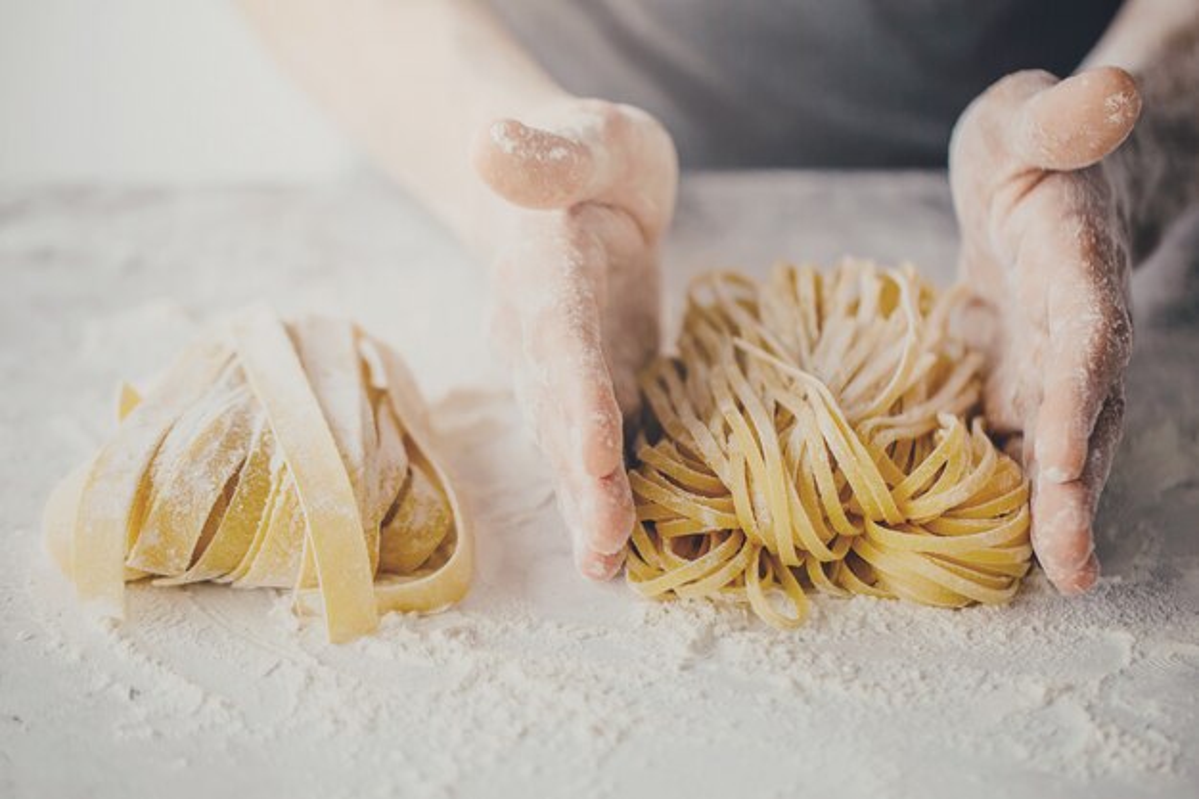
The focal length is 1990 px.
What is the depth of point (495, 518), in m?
0.539
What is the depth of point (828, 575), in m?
0.510
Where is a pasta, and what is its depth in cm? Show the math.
Position in the image: (272, 481)
Edge pixels: (54, 493), (449, 481)
Size in pixels = sqrt((449 - 54)^2 + (493 - 481)^2) = 395 px
Actual size: about 10.0 cm
Depth = focal length * actual size / size in pixels = 1990 * 10.0 / 395 = 50.4 cm
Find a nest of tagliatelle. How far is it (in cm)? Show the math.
Position in the image: (824, 451)
Edge pixels: (648, 409), (1027, 497)
Size in pixels = sqrt((1027 - 648)^2 + (497 - 409)^2) = 389 px
Actual size: about 10.0 cm
Depth = focal length * actual size / size in pixels = 1990 * 10.0 / 389 = 51.2 cm
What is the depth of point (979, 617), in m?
0.494
